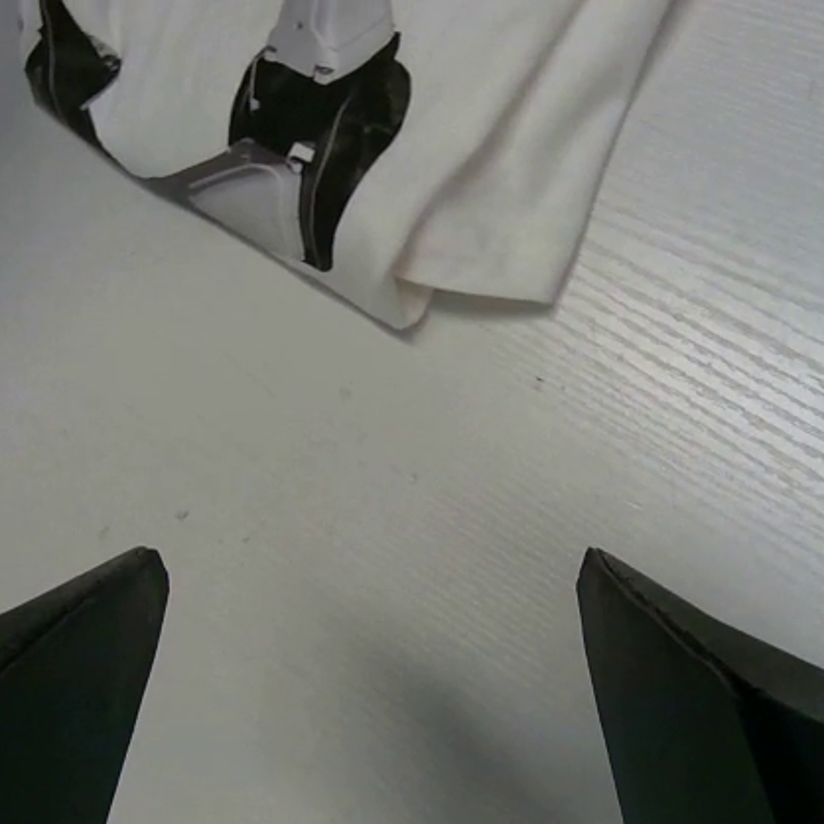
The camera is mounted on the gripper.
axial distance tip to the white t-shirt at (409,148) - 15 cm.
